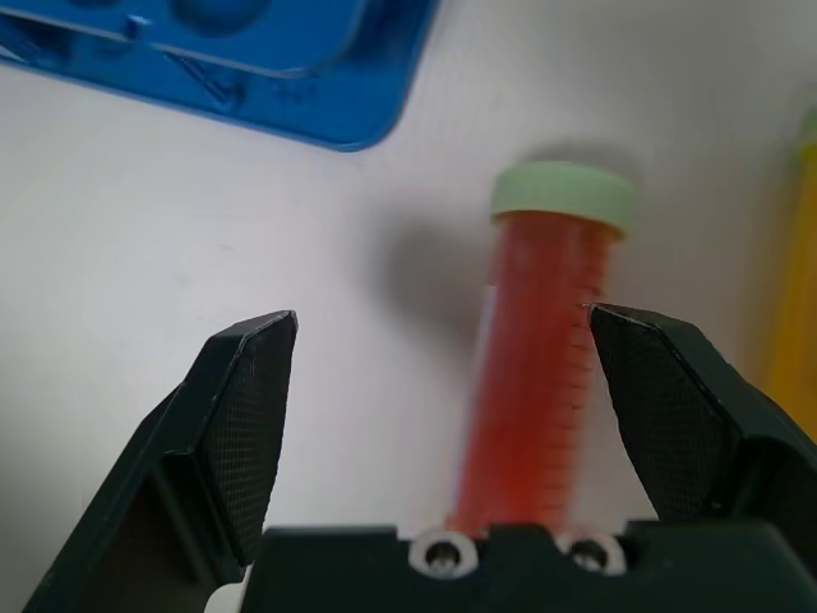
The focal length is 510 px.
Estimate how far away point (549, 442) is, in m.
0.111
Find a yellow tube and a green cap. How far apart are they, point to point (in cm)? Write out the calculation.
Yellow tube: at (793, 376), depth ≈ 11.3 cm
Green cap: at (566, 188), depth ≈ 10.8 cm
Difference across the image ≈ 6.8 cm
Depth difference = 11.3 − 10.8 = 0.5 cm
Straight-line distance = √(difference across the image² + depth difference²) = √(6.8² + 0.5²) = 6.8 cm
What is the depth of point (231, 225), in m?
0.153
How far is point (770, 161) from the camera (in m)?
0.124
